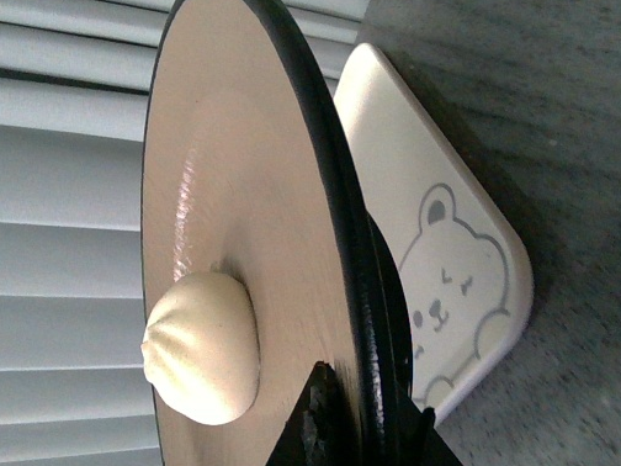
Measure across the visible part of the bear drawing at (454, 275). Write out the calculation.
Real size: about 9.5 cm
Endpoints: (445, 186), (465, 371)
Apparent size = sqrt((465 - 445)^2 + (371 - 186)^2) = 186 px
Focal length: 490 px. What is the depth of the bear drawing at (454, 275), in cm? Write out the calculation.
Depth = focal length * real size / apparent size = 490 * 9.5 / 186 = 25.0 cm
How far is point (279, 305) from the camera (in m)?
0.15
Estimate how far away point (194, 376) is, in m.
0.17
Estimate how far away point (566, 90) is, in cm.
19.0
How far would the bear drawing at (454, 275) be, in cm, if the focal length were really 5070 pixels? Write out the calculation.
Depth = focal length * real size / apparent size = 5070 * 9.5 / 186 = 259.0 cm
